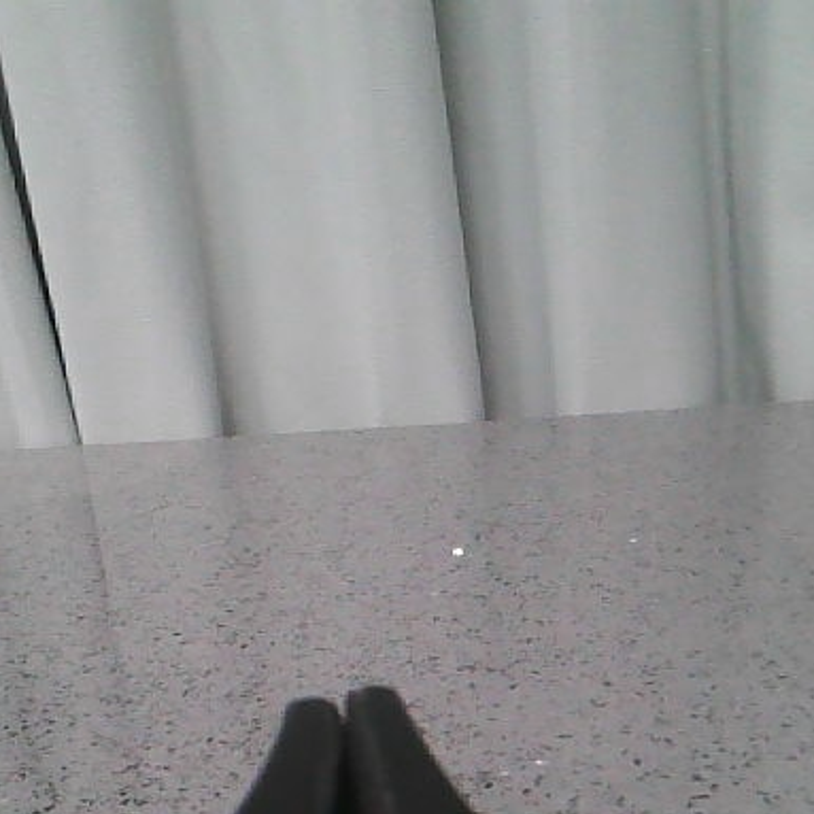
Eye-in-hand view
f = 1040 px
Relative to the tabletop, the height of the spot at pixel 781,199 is eleven centimetres.
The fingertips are ten centimetres off the tabletop.
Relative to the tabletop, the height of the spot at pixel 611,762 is zero centimetres.
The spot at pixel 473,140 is sixteen centimetres above the tabletop.
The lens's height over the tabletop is seventeen centimetres.
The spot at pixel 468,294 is eight centimetres above the tabletop.
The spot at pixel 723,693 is zero centimetres above the tabletop.
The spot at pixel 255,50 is twenty-two centimetres above the tabletop.
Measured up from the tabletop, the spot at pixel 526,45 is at twenty-one centimetres.
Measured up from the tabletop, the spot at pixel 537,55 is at twenty centimetres.
